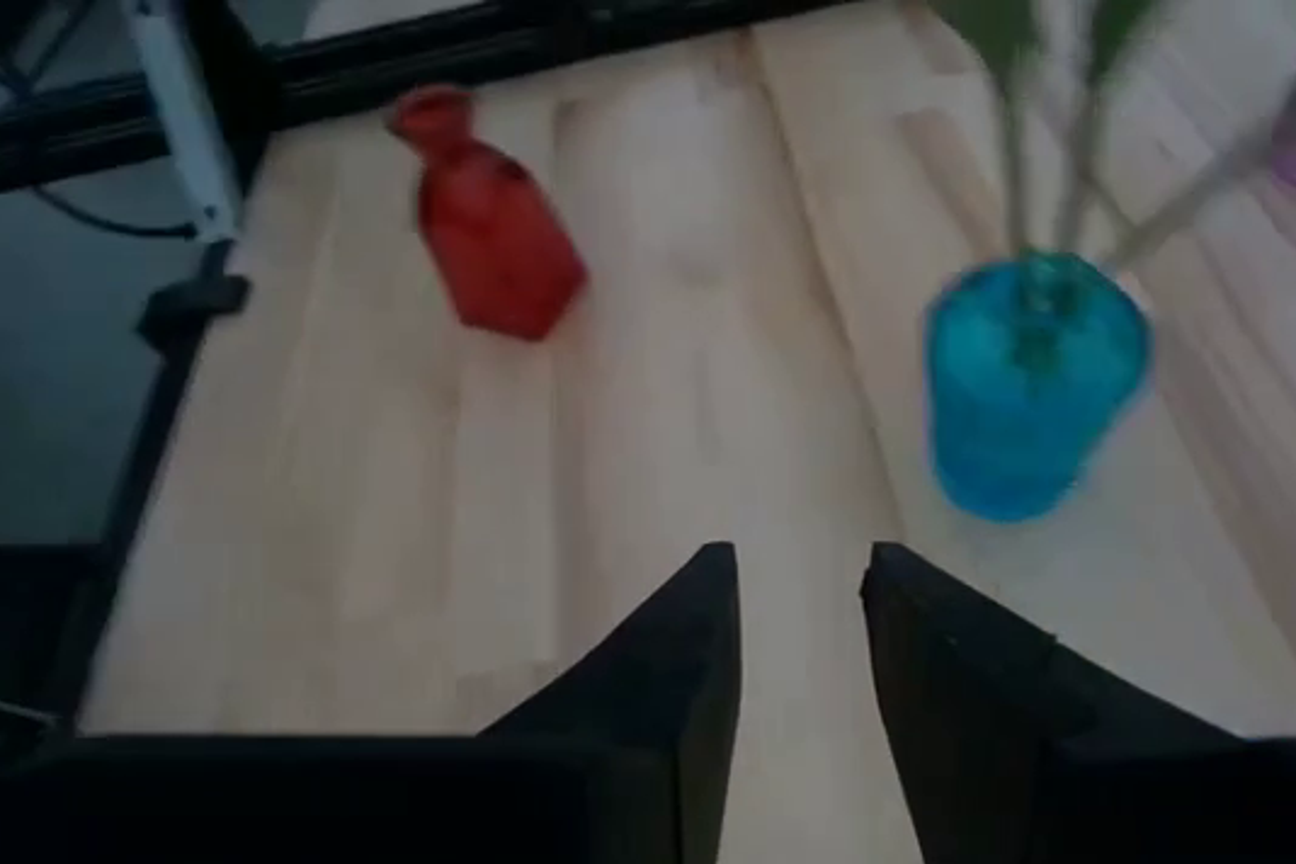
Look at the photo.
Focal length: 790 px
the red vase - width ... 57 millimeters
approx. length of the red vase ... 116 millimeters
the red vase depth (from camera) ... 346 millimeters
